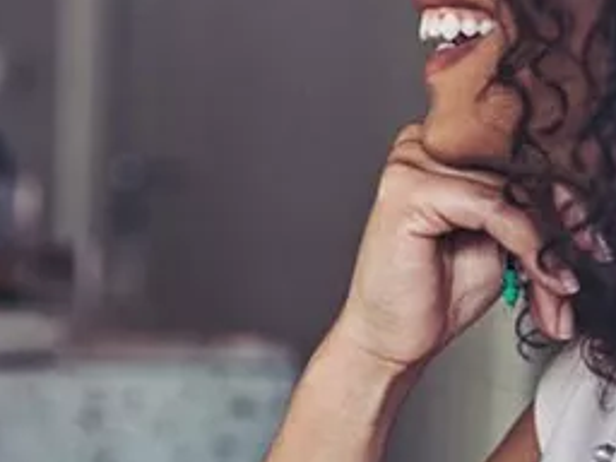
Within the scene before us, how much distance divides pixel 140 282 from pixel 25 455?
328cm

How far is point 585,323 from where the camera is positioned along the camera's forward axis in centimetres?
110

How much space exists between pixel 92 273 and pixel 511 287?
3.50m

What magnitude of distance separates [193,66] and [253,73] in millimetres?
155

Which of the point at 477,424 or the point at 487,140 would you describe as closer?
the point at 487,140

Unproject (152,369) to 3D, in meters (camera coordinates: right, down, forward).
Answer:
(-0.11, 0.10, 1.73)

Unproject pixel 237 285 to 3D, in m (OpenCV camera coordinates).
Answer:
(-0.14, 0.11, 5.04)

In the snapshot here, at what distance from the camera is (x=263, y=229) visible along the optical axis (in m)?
4.99

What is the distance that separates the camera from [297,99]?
191 inches

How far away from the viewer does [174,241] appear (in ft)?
16.8

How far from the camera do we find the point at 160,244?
16.8 feet

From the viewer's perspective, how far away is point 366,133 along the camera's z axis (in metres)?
4.30

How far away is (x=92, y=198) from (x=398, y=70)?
5.74 feet

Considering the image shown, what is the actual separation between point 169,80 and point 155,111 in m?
0.08

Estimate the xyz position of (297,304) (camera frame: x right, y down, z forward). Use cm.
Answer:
(-2, 14, 490)

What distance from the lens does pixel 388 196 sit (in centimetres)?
119

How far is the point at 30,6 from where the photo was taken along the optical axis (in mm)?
5180

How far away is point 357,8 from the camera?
4.40 m

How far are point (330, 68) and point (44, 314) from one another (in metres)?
2.78
